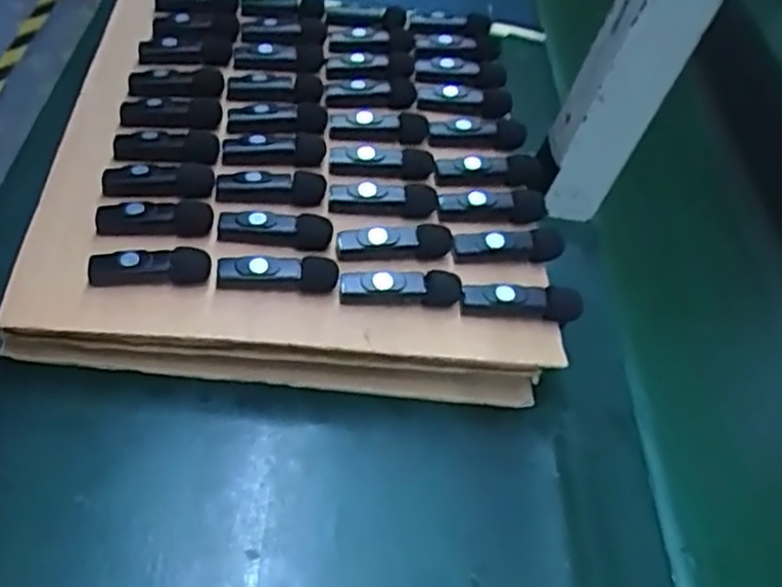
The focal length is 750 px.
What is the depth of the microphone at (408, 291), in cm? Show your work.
Edges: (339, 288), (461, 288)
Actual size across the view ≈ 6.6 cm
Size in the image = 461 − 339 = 122 px
Depth = focal length × actual size ÷ size in the image = 750 × 6.6 ÷ 122 = 40.6 cm
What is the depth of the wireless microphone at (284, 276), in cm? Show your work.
Edges: (217, 273), (338, 275)
Actual size across the view ≈ 6.5 cm
Size in the image = √((338 − 217)² + (275 − 273)²) = 121 px
Depth = focal length × actual size ÷ size in the image = 750 × 6.5 ÷ 121 = 40.3 cm
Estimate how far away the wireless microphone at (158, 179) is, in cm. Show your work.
Edges: (101, 180), (214, 180)
Actual size across the view ≈ 6.7 cm
Size in the image = 214 − 101 = 113 px
Depth = focal length × actual size ÷ size in the image = 750 × 6.7 ÷ 113 = 44.5 cm
